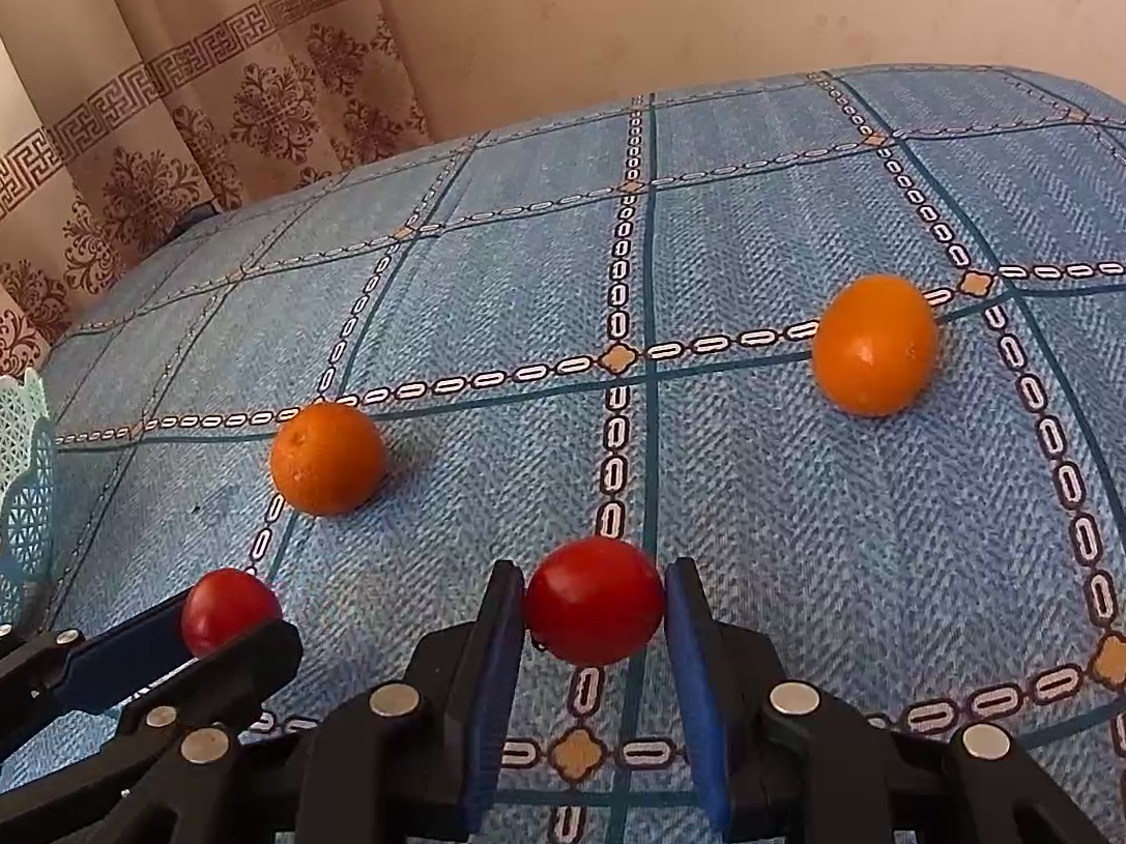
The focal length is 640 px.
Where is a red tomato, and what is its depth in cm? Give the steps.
Position in the image: (597, 590)
Endpoints: (536, 571), (654, 630)
Size in the image = √((654 − 536)² + (630 − 571)²) = 132 px
Real size ≈ 2.6 cm
Distance from the camera = focal length × real size ÷ size in the image = 640 × 2.6 ÷ 132 = 12.6 cm
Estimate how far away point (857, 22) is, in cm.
80.0
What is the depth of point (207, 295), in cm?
35.1
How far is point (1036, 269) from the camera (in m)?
0.182
